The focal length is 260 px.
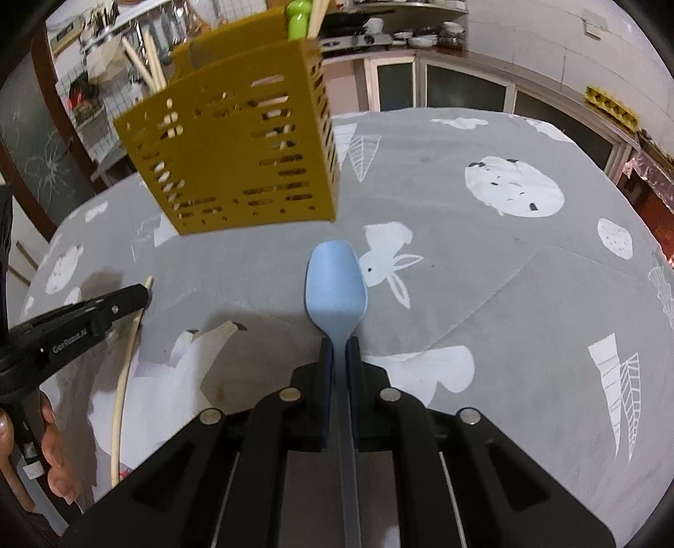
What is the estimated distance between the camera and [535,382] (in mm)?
102

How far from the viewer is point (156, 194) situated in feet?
0.563

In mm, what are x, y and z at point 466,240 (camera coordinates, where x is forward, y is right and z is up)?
(161, 88, 25)

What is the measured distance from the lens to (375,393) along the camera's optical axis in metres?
0.078

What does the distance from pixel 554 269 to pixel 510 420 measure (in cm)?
11.0

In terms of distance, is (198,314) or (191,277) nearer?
(198,314)

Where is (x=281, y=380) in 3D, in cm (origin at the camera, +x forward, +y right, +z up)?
(12.6, -3.0, -5.4)

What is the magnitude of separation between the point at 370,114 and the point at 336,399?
1.064ft

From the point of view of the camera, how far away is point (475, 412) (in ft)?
0.200

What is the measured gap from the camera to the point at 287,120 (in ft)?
0.427

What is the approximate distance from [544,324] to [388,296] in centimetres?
10.2

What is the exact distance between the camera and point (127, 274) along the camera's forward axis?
19.3 centimetres

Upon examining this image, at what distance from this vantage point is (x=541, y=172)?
0.652 ft

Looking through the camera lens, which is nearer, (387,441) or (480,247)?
(387,441)

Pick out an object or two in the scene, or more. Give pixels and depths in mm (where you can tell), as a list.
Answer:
- light blue spoon (335, 280): 150 mm
- green utensil (298, 18)

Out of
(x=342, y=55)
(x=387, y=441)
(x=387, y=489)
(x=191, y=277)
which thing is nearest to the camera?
(x=387, y=441)

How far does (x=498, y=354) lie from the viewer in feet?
0.381
